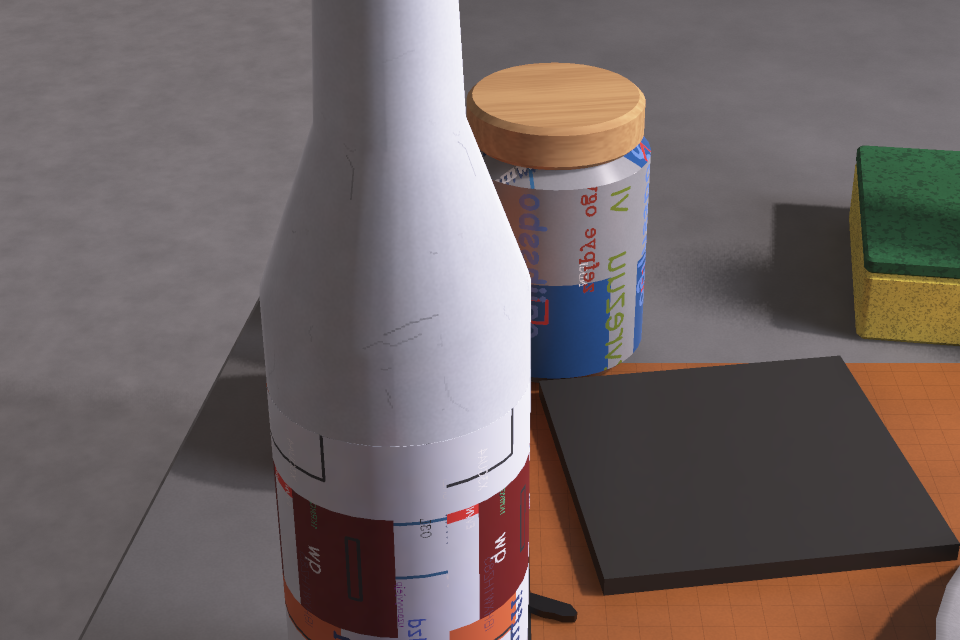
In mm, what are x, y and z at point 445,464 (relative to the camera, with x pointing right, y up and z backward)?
(-7, -31, -356)

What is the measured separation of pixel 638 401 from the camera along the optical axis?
0.560m

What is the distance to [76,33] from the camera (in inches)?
129.37

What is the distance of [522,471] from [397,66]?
0.104 m

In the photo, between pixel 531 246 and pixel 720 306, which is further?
pixel 720 306

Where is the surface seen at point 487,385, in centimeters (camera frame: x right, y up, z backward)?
(0.2, -1.4, -35.2)

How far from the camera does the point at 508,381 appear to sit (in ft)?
1.175

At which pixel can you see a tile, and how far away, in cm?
(737, 476), 52.3 cm

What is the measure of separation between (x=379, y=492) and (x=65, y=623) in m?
1.493

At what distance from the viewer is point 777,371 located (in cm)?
57.6

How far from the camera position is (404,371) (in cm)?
34.2

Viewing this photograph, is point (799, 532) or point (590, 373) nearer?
point (799, 532)

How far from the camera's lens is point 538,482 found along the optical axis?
531mm

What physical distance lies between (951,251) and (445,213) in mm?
313

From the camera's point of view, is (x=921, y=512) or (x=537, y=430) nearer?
(x=921, y=512)

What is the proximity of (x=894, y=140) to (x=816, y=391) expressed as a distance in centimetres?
23.7

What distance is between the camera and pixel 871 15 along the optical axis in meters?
0.905

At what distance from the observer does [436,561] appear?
0.368 m
